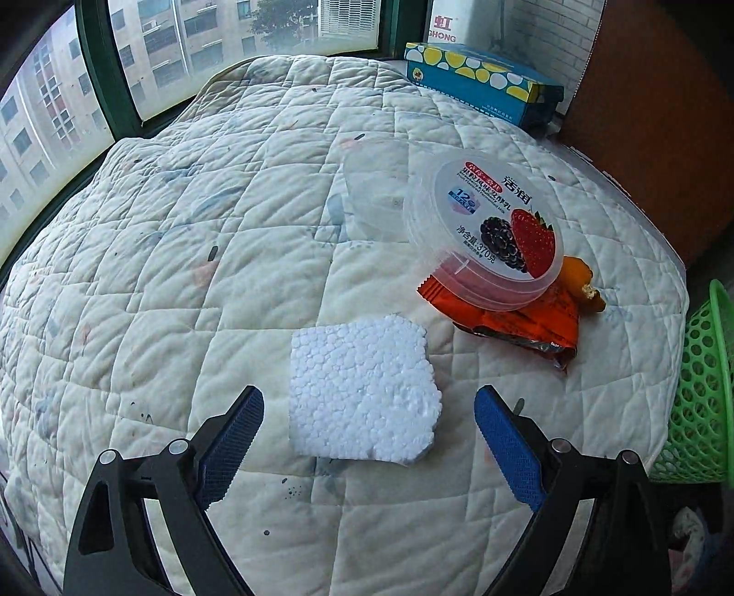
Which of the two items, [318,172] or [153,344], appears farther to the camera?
[318,172]

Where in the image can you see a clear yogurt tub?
(486,238)

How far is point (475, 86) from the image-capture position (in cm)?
28.2

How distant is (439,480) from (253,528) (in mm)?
97

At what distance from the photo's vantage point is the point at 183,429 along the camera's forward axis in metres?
0.123

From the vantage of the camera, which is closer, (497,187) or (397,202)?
(497,187)

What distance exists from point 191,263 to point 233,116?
0.269 m

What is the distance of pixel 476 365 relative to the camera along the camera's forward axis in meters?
0.146

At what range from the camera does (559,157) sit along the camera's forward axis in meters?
0.273

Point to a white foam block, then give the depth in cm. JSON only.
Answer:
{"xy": [364, 389], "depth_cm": 11.3}

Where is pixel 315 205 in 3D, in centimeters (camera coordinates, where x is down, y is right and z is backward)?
(-7.9, -3.8, -19.8)

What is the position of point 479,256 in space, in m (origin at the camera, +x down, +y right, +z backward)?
(-0.024, 0.049, -0.113)

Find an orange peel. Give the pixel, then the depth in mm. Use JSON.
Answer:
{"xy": [580, 279], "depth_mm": 135}

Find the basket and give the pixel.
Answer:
(702,389)

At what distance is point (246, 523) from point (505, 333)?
0.531 feet

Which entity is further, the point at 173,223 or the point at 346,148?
the point at 346,148

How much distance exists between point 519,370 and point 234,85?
528 millimetres

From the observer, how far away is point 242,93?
0.312 m

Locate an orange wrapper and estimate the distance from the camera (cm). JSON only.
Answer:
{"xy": [527, 321], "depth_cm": 12.5}

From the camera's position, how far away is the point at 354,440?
104 mm

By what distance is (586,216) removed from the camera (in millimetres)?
211

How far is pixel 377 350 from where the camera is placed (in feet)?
0.394
